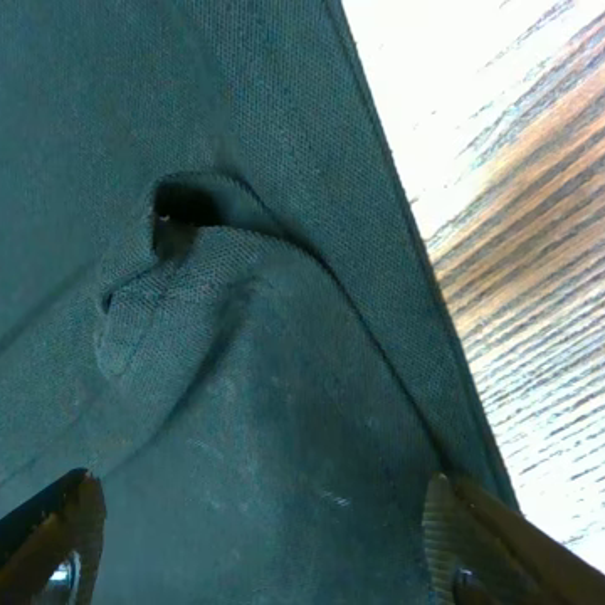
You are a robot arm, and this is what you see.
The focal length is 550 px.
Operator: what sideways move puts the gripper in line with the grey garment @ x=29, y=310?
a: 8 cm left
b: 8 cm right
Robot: a
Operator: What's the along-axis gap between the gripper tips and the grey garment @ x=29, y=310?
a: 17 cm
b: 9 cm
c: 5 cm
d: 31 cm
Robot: b
